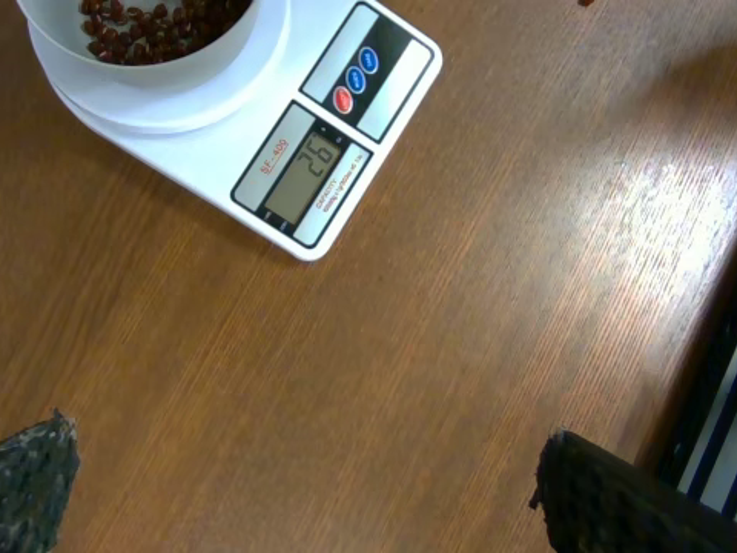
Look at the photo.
Question: With 0.3 m more along my pointing direction, would I still be short of the bowl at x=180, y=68?
[1] No [2] Yes
Answer: [1]

Question: Lateral offset, tool tip to the scale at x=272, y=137?
[1] right: 0.024 m [2] left: 0.024 m
Answer: [2]

Question: How far must the arm move sideways so the gripper is aligned with the bowl?
[1] left: 0.061 m [2] right: 0.061 m
Answer: [1]

Question: Looking down the gripper's axis, how far ahead of the tips is the scale?
[1] 0.337 m [2] 0.215 m
Answer: [2]

